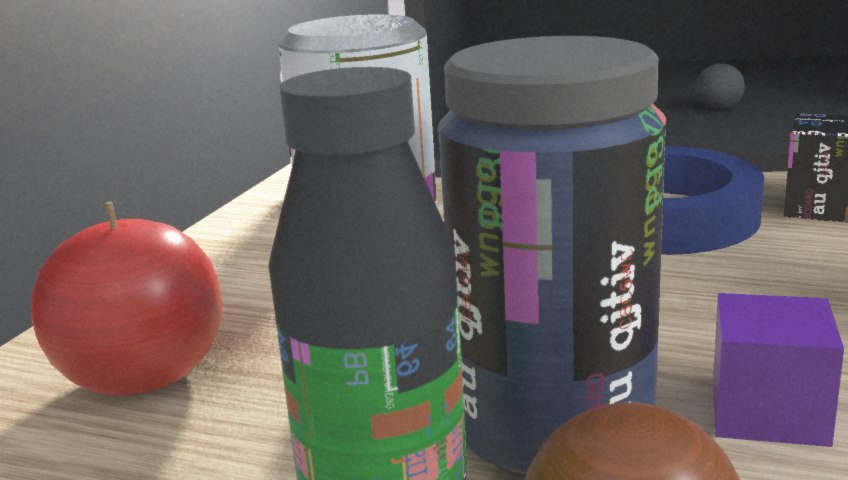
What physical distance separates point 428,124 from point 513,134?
0.086 metres

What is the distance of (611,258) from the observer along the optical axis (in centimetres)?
26.6

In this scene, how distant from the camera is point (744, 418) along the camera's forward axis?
311 mm

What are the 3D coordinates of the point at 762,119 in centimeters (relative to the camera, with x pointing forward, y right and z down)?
(63.1, 22.8, -8.1)

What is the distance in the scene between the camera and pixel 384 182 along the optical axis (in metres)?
0.209

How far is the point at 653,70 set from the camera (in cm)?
26.2

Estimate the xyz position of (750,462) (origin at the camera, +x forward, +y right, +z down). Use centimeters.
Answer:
(30.2, 10.5, 7.2)

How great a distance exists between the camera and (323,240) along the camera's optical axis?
209 mm

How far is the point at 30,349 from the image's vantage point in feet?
1.340

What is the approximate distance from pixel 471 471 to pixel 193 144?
0.681 m

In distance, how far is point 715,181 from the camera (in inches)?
20.34

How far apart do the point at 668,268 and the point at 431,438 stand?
248 millimetres

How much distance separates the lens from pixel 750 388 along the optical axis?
30.6 cm

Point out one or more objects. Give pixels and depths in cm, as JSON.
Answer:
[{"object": "cube", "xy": [776, 369], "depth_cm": 30.1}, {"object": "bottle", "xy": [365, 288], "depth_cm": 20.8}]

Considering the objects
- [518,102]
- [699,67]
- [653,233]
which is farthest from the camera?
[699,67]

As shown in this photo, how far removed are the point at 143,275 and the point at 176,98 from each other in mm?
587

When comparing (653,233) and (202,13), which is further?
(202,13)

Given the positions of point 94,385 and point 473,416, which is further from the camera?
point 94,385
